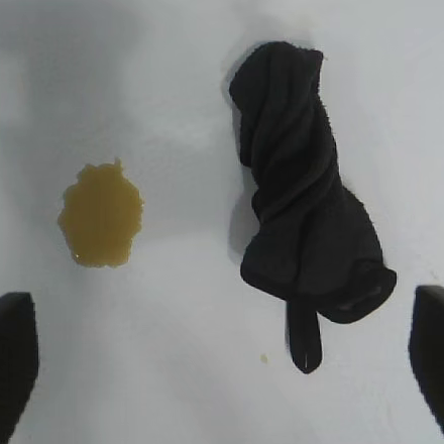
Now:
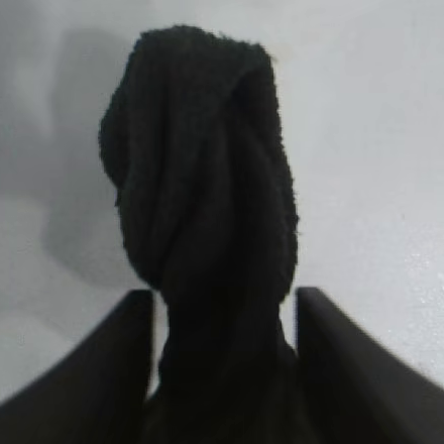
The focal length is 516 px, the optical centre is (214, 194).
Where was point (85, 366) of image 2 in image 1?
on the gripper
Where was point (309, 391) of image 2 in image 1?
on the gripper
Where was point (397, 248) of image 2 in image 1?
[420, 177]
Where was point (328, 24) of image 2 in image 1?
out of view
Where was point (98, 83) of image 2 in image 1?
[175, 58]
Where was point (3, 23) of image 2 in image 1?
[107, 20]
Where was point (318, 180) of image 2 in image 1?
[350, 123]
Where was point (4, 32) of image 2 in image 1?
[108, 26]
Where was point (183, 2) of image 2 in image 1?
out of view
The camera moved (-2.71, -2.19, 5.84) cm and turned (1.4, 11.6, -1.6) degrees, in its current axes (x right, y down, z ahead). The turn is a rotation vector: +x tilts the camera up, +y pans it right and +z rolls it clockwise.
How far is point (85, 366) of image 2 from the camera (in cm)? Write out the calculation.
Match in image 1: it moves with the camera, so can't triangulate
Estimated depth: about 8.5 cm
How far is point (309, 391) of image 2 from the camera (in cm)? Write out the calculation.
Match in image 1: it moves with the camera, so can't triangulate
Estimated depth: about 10.7 cm
